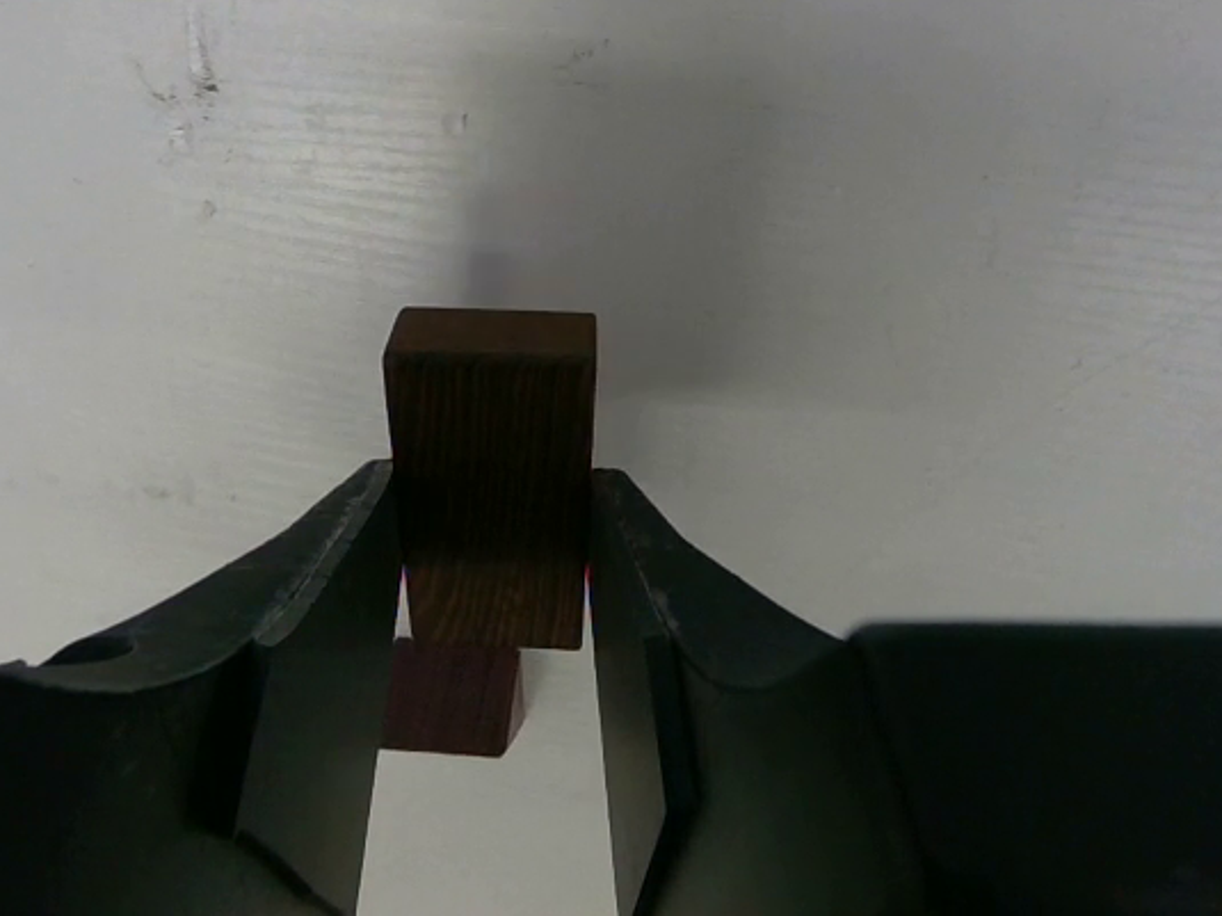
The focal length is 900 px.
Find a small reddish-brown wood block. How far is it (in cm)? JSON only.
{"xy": [489, 389], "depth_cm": 12.6}
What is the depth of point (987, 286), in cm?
14.5
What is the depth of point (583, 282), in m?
0.15
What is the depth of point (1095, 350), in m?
0.15
